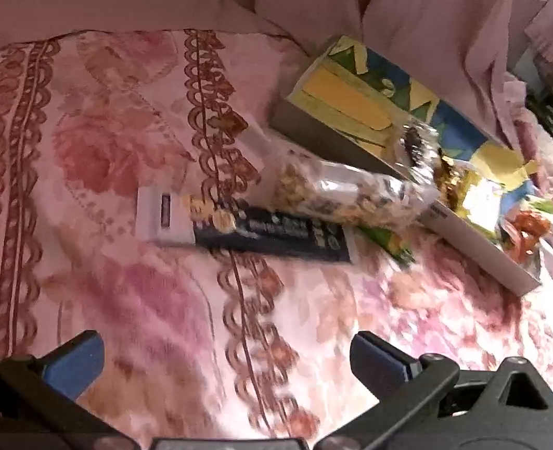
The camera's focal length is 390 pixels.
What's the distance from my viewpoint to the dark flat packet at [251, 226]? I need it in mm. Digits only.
280

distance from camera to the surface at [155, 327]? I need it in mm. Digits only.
195

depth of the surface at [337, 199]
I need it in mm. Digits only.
283

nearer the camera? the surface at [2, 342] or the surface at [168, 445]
surface at [168, 445]

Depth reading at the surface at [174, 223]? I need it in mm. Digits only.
256

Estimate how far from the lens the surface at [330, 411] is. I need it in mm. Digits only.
232

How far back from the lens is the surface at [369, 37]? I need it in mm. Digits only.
622

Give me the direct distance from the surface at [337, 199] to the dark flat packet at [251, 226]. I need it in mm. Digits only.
67

